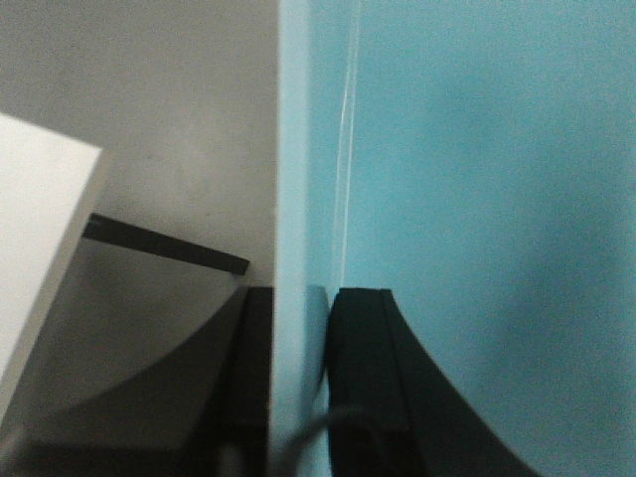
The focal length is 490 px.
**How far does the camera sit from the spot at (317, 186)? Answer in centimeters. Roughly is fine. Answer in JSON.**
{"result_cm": 12}

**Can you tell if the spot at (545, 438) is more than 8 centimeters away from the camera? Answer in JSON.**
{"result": true}

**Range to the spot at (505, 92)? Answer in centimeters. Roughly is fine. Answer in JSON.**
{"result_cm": 21}

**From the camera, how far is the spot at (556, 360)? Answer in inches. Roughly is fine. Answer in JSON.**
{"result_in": 8}

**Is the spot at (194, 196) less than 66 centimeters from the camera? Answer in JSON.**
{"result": false}

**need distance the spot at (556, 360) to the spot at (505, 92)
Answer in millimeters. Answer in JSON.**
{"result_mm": 112}

